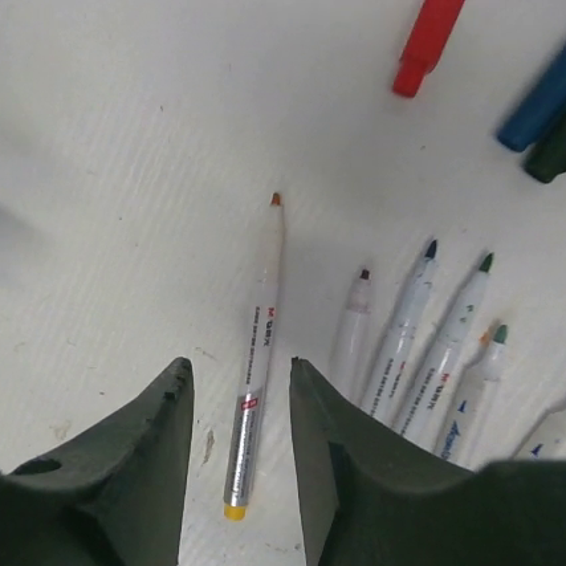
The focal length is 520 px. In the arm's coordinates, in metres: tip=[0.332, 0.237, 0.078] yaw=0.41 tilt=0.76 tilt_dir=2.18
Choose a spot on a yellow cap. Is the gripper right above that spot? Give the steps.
Yellow cap: at (235, 513)
Where the gripper would land: (271, 333)
Offset right in the image ≈ -0.015 m
Offset up in the image ≈ -0.079 m
Image right, in the arm's axes = (cos(yaw), sin(yaw)) = (cos(0.41), sin(0.41)) = (0.917, 0.399)
Image up, in the arm's axes = (-sin(yaw), cos(yaw)) = (-0.399, 0.917)
Move = offset right × image right + offset up × image up = -0.015 × (0.917, 0.399) + (-0.079) × (-0.399, 0.917) = (0.018, -0.078) m
New position = tip + move = (0.332, 0.237) + (0.018, -0.078) = (0.350, 0.159) m
Distance to move = √(0.018² + (-0.078)²) = 0.080 m
Lined up (within 0.02 m)? 0.080 ≥ 0.02, so no
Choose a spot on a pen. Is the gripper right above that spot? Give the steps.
Pen: at (264, 294)
Where the gripper would land: (271, 333)
Offset right in the image ≈ -0.003 m
Offset up in the image ≈ 0.016 m
Image right, in the arm's axes = (cos(yaw), sin(yaw)) = (cos(0.41), sin(0.41)) = (0.917, 0.399)
Image up, in the arm's axes = (-sin(yaw), cos(yaw)) = (-0.399, 0.917)
Move = offset right × image right + offset up × image up = -0.003 × (0.917, 0.399) + 0.016 × (-0.399, 0.917) = (-0.009, 0.013) m
New position = tip + move = (0.332, 0.237) + (-0.009, 0.013) = (0.323, 0.250) m
Distance to move = √((-0.009)² + 0.013²) = 0.016 m
Lined up (within 0.02 m)? 0.016 < 0.02, so yes
